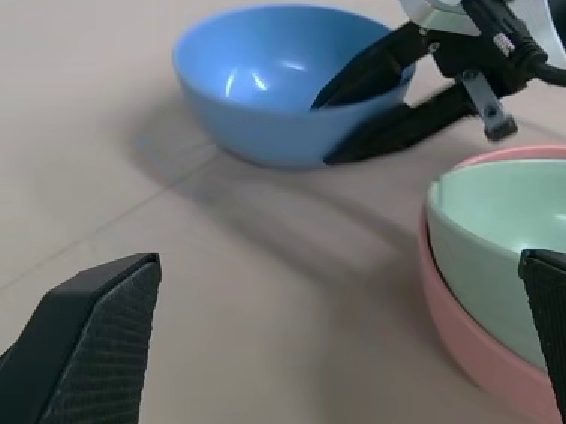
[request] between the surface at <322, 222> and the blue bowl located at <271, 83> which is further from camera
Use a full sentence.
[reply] For the surface at <322, 222> versus the blue bowl located at <271, 83>, the deeper object is the blue bowl located at <271, 83>.
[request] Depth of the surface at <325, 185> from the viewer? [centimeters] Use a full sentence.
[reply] From the lens, the surface at <325, 185> is about 34.7 centimeters away.
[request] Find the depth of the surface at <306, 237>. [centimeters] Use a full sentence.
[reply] The surface at <306, 237> is at a depth of 31.2 centimeters.
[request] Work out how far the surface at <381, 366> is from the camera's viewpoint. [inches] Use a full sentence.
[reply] The surface at <381, 366> appears at a camera distance of 9.7 inches.
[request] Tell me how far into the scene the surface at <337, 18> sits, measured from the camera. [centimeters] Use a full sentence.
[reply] Looking through the camera, the surface at <337, 18> is about 38.4 centimeters away.
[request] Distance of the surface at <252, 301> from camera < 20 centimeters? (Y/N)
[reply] N
